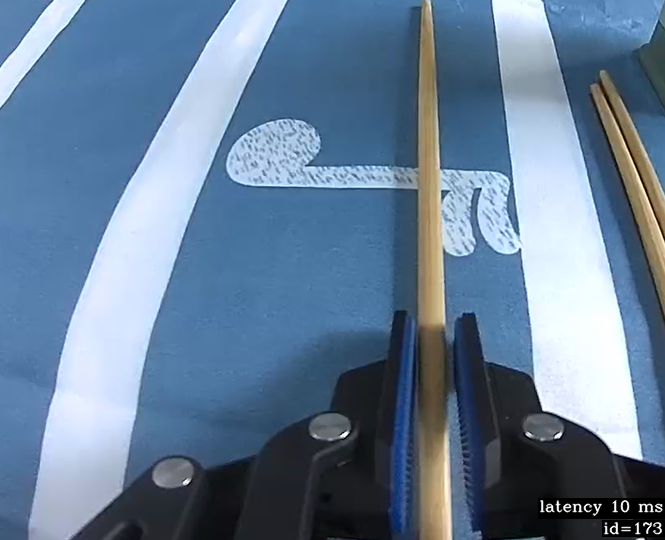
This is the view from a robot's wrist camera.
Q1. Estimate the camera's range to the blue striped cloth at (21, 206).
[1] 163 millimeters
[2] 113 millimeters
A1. 1

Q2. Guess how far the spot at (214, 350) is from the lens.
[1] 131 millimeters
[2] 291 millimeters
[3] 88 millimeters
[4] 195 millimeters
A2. 1

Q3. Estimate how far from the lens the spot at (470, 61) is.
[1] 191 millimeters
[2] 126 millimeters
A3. 1

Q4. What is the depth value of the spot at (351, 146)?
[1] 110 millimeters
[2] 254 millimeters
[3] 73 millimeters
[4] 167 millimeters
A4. 4

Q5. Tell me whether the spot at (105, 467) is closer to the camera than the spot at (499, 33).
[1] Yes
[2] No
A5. 1

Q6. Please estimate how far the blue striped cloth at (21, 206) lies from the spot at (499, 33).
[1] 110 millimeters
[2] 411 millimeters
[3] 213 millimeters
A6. 3

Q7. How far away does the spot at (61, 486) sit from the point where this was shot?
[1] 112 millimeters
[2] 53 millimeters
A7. 1

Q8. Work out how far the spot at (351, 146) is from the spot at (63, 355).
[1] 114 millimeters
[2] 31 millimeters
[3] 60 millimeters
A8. 1

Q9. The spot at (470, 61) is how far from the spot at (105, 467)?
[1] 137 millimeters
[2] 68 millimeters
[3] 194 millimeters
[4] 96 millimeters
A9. 3

